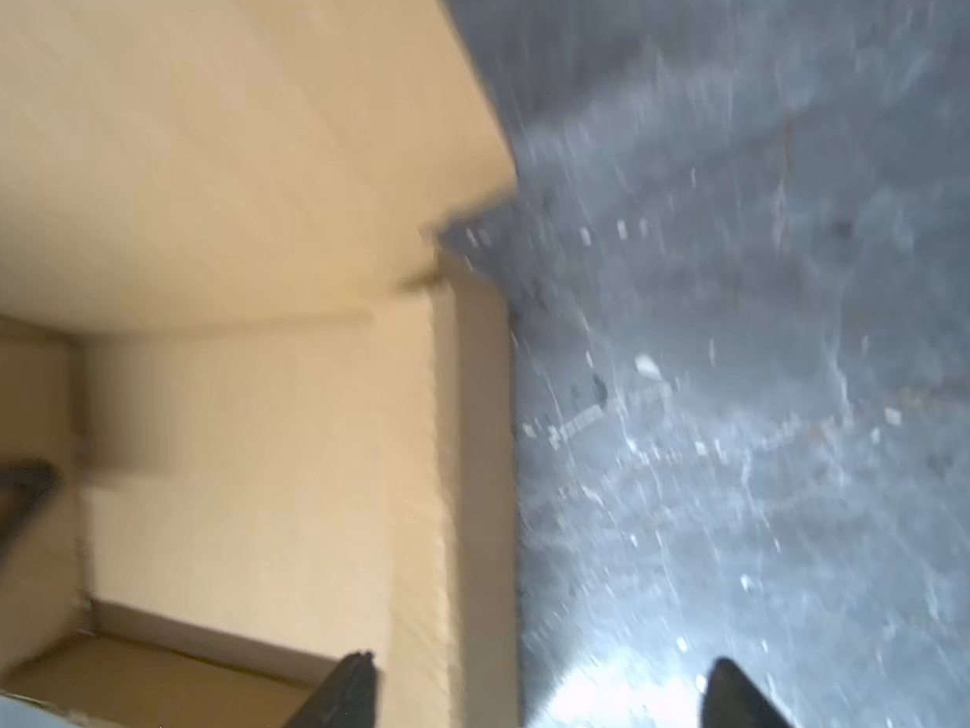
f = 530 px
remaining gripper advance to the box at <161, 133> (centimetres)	6.9
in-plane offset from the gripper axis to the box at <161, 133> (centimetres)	left 8.3, up 8.1
